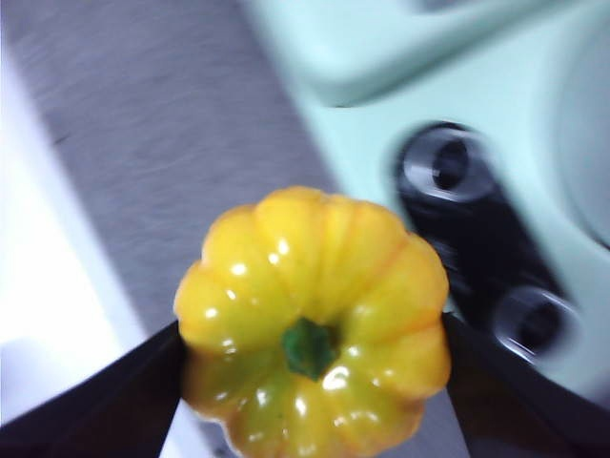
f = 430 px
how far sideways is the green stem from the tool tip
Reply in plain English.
Approximately 2 millimetres to the left.

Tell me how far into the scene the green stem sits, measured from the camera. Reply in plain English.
The green stem sits about 92 millimetres away.

